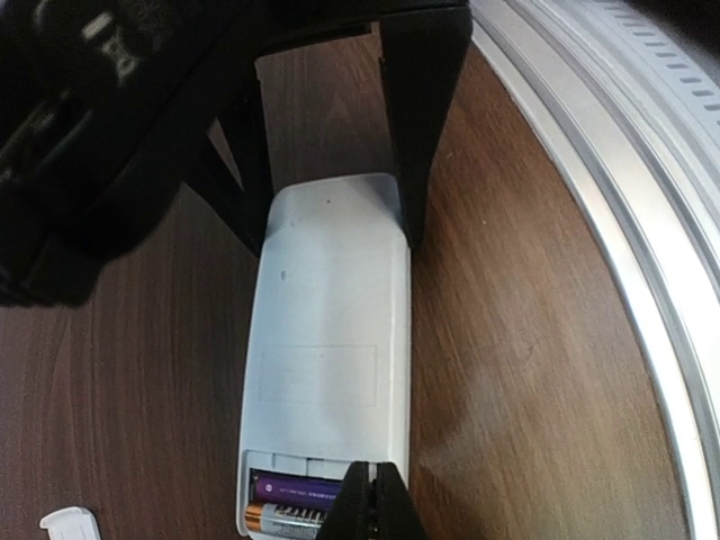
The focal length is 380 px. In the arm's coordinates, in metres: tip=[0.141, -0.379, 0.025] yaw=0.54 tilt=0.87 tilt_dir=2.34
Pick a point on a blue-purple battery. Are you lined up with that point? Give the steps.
Blue-purple battery: at (313, 494)
Spot straight below the gripper: (373, 477)
Error right in the image ≈ -0.019 m
Error up in the image ≈ -0.007 m
Image right, in the arm's axes = (cos(yaw), sin(yaw)) = (cos(0.54), sin(0.54)) = (0.858, 0.514)
Image up, in the arm's axes = (-sin(yaw), cos(yaw)) = (-0.514, 0.858)
Move = error right · image right + error up · image up = -0.019 · (0.858, 0.514) + (-0.007) · (-0.514, 0.858) = (-0.013, -0.016) m
Goal = tip + move = (0.141, -0.379) + (-0.013, -0.016) = (0.128, -0.395) m
Distance to move = √((-0.013)² + (-0.016)²) = 0.021 m
Lined up (within 0.02 m)? 0.021 ≥ 0.02, so no
